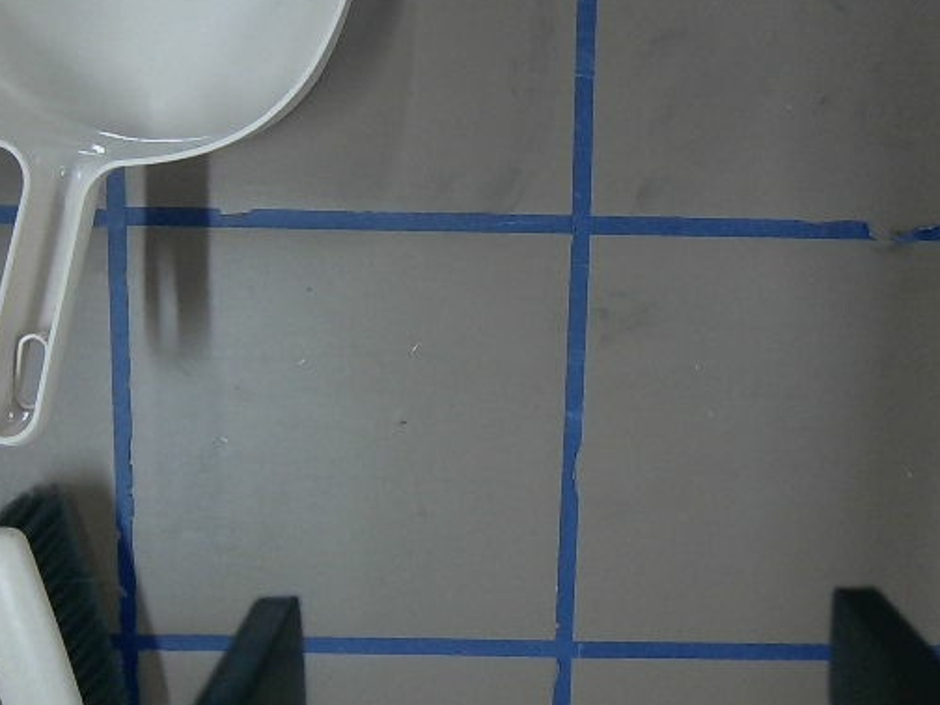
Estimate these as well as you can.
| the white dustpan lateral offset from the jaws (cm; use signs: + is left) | +21 |
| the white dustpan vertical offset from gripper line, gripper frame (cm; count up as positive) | +18 |
